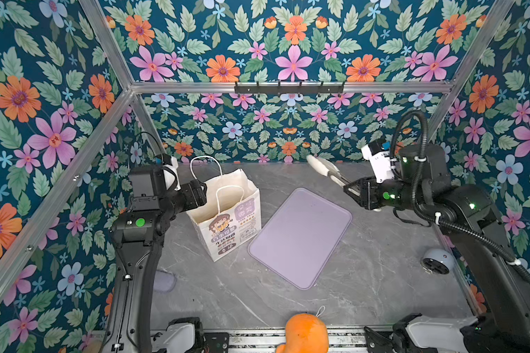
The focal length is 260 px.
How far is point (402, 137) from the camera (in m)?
1.16
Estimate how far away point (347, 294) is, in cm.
85.9
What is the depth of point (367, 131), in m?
1.14
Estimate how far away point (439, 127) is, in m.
1.06
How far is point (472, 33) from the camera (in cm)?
81.8
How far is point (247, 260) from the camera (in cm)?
93.3
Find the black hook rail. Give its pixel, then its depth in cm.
(258, 89), 93.6 cm
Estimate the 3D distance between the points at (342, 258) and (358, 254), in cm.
6.1
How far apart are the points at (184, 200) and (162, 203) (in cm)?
7.9
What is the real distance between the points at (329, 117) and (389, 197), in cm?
64.5
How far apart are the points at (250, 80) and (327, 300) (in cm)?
81.7
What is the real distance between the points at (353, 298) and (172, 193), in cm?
66.6
